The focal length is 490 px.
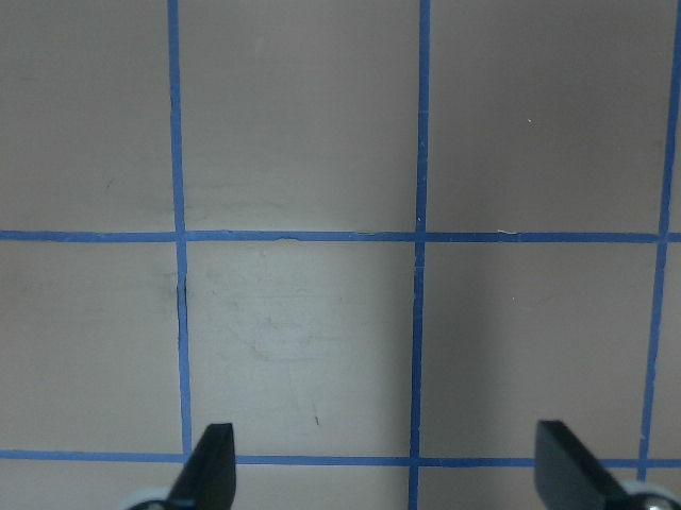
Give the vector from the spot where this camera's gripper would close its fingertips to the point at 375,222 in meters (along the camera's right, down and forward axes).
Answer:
(0.018, -0.090, 0.331)

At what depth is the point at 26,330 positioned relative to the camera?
0.511m

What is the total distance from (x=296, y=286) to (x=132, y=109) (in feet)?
0.777

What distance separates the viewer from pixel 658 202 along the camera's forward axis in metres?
0.484

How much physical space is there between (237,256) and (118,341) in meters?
0.155

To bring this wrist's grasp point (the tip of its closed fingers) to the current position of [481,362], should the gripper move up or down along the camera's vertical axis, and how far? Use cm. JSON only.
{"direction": "down", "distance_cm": 5.4}

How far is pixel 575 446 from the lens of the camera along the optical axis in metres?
0.127

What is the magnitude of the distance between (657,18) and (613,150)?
128 mm

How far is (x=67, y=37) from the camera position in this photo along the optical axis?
47.5cm

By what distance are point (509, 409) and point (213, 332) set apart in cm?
31.7

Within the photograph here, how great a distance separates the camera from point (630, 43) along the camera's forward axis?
46.7cm

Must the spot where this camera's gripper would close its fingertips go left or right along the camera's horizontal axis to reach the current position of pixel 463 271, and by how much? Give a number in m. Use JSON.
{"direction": "right", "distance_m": 0.107}

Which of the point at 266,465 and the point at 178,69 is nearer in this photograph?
the point at 178,69

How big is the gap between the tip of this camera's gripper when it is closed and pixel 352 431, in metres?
0.380

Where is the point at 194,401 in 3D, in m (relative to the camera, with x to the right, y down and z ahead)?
(-0.159, 0.155, 0.517)

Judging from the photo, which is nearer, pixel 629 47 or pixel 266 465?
pixel 629 47

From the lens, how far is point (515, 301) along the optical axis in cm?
49.8

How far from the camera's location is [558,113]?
1.560 ft

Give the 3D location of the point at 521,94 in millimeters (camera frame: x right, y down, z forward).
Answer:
(170, -155, 474)

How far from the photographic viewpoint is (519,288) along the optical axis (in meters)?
0.497

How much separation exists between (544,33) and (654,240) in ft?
0.758

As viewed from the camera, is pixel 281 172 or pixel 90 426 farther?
pixel 90 426

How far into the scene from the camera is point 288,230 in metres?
0.494

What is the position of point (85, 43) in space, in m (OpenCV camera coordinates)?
(-0.252, -0.205, 0.475)

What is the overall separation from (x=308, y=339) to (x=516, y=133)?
29.2 cm
